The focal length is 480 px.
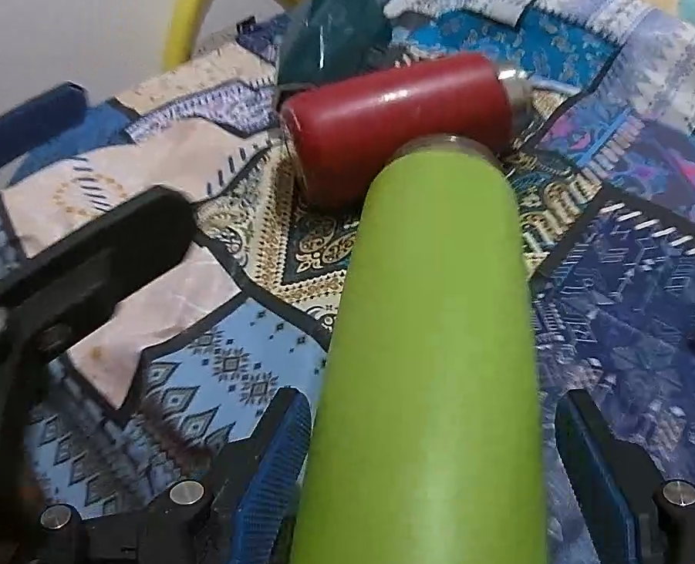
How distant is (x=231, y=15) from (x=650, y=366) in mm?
1392

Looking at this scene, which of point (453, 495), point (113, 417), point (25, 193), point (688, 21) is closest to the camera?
point (453, 495)

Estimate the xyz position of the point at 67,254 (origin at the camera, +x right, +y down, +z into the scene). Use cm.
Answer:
(-5.4, -0.5, 7.9)

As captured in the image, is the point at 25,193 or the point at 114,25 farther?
the point at 114,25

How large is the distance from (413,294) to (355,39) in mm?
223

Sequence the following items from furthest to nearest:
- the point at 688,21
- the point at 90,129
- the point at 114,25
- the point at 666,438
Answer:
the point at 114,25
the point at 90,129
the point at 688,21
the point at 666,438

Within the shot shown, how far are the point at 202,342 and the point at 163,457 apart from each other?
0.052m

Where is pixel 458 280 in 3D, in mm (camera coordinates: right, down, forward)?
(29, -1, 123)

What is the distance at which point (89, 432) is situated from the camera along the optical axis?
201 mm

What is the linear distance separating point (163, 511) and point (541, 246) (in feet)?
0.610

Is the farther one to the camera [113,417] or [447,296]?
[113,417]

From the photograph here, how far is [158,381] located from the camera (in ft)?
0.617

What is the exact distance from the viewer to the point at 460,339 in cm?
11.3

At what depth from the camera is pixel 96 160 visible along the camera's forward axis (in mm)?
305

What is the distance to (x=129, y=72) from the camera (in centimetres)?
107.8

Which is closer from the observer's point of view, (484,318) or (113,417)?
(484,318)

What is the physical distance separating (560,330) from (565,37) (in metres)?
0.399

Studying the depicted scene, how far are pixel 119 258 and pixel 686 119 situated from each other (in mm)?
492

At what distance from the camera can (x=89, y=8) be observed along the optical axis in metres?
0.899

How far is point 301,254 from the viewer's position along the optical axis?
0.228m

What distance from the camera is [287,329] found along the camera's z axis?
0.196 meters

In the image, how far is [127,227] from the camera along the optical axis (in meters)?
0.086

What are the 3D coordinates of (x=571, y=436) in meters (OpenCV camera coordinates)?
(0.050, 0.036, 0.096)
